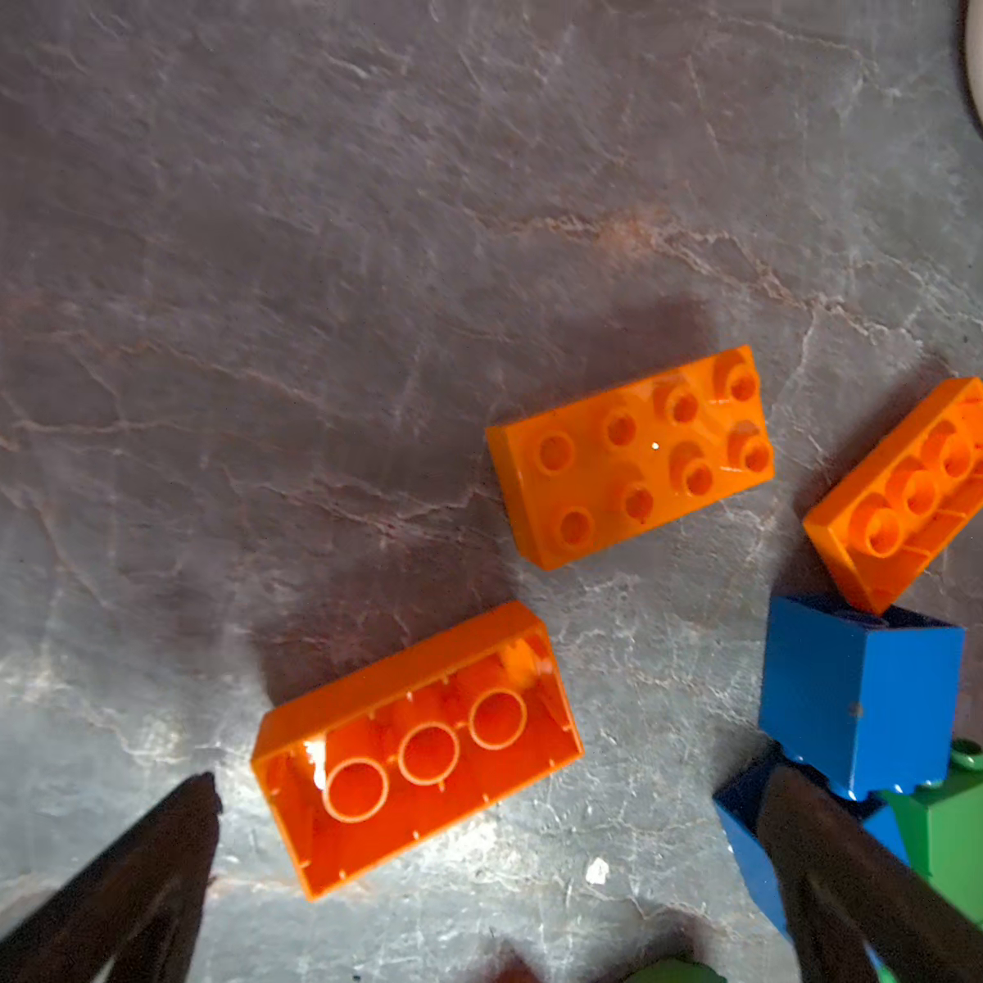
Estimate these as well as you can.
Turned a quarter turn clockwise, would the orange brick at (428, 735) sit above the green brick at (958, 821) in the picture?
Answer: Yes
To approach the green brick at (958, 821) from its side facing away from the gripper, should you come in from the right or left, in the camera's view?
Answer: Right
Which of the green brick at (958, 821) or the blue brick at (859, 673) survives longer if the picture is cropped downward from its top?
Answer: The green brick
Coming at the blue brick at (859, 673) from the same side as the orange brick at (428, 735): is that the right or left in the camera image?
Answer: Left
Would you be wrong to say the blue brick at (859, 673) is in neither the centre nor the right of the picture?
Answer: Yes
